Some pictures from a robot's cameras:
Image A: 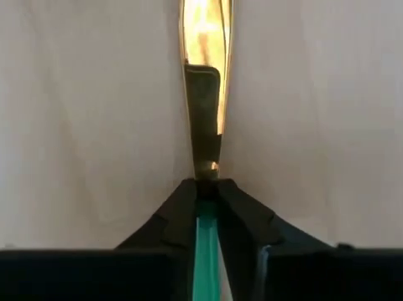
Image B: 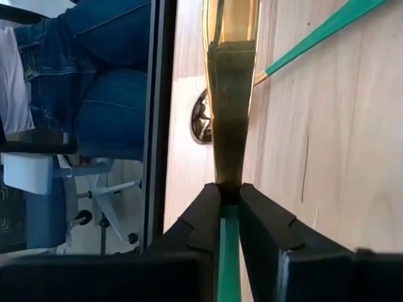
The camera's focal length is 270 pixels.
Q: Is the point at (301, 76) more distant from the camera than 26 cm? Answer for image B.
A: no
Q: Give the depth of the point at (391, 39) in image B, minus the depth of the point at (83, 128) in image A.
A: 2.4 cm
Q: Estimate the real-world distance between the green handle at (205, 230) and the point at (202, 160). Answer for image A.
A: 2.6 cm
